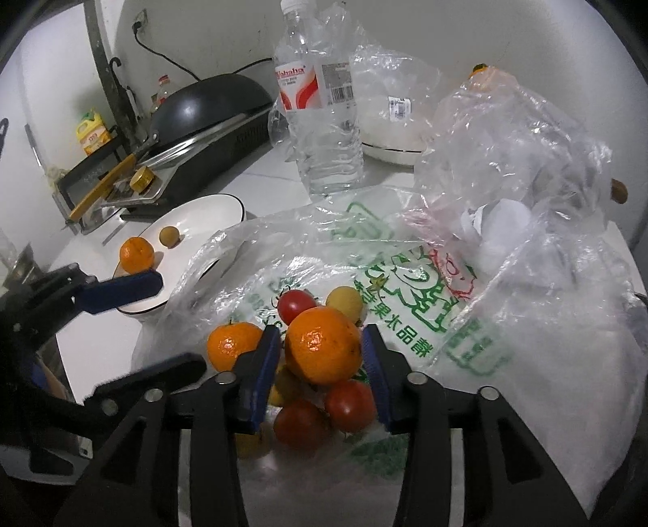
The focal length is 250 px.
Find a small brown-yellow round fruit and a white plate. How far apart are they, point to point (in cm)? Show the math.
Small brown-yellow round fruit: pixel (345, 299), depth ≈ 15.4 cm
White plate: pixel (199, 218), depth ≈ 27.8 cm
Difference across the image ≈ 18.3 cm
Depth difference = 27.8 - 15.4 = 12.4 cm
Total distance = √(difference across the image² + depth difference²) = √(18.3² + 12.4²) = 22.1 cm
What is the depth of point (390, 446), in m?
0.102
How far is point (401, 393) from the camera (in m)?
0.071
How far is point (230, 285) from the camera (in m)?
0.177
